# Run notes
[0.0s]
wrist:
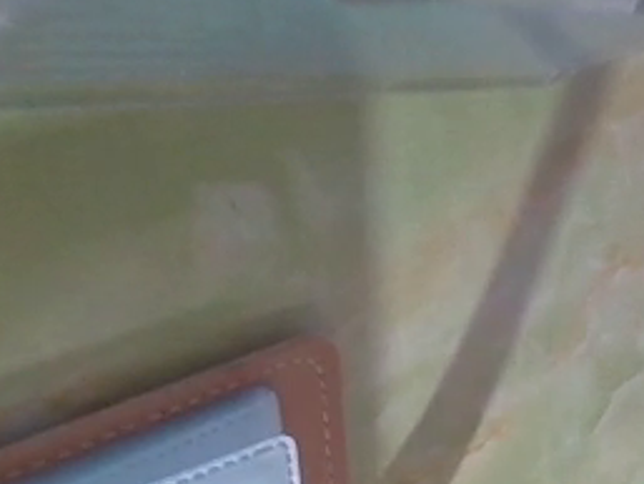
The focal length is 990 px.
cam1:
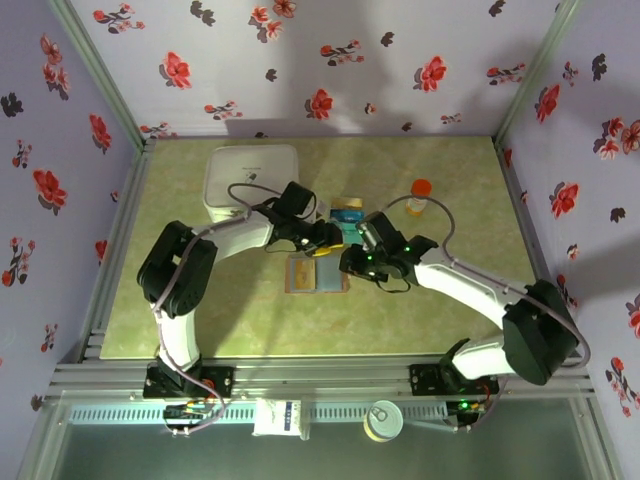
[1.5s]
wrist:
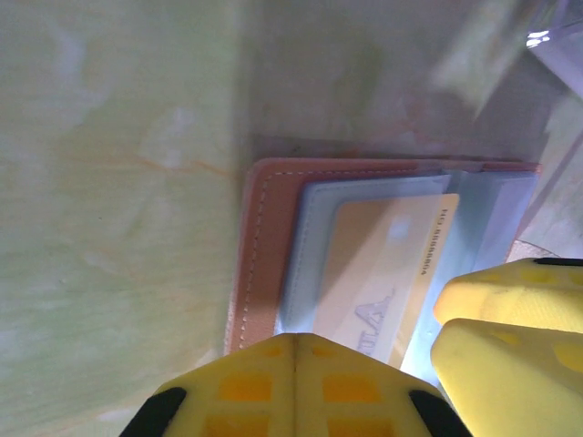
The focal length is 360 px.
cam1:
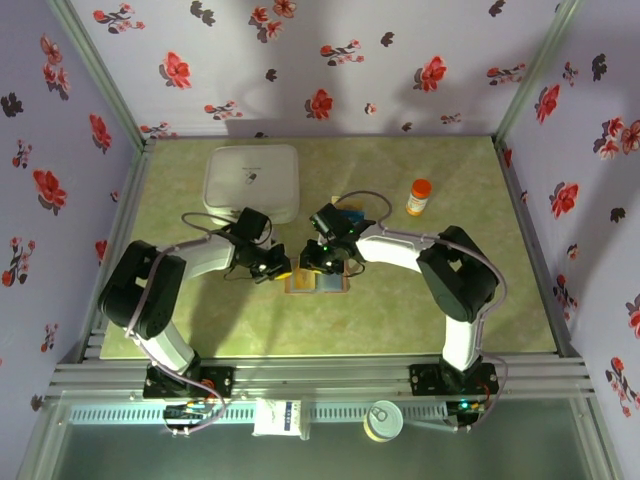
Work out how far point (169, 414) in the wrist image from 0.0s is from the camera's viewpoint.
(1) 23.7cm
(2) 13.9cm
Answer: 2
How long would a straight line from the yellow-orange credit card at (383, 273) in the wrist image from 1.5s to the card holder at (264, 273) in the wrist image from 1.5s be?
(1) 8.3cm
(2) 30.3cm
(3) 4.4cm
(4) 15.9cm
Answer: 3
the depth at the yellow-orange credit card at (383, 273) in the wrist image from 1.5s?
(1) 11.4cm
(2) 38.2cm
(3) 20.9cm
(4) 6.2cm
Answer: 1
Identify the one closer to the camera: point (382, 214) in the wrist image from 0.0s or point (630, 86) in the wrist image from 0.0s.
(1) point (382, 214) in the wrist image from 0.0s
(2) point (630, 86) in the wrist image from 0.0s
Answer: 1
